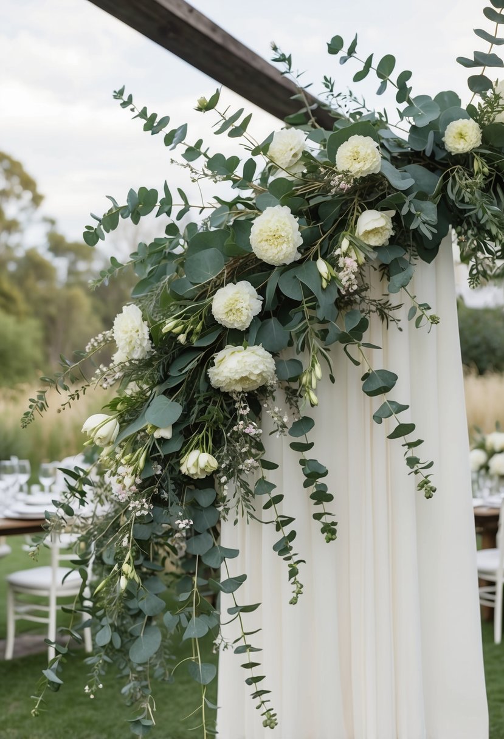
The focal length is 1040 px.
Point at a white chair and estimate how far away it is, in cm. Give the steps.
Pixel: (44, 588)
Edge pixels: (8, 659), (69, 535)
Apparent size = √((69 − 8)² + (659 − 535)²) = 138 px
True size ≈ 62.0 cm
Distance = focal length × true size / apparent size = 1040 × 62.0 / 138 = 467.2 cm
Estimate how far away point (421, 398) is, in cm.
252.7
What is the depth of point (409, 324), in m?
2.536
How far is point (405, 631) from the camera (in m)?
2.475
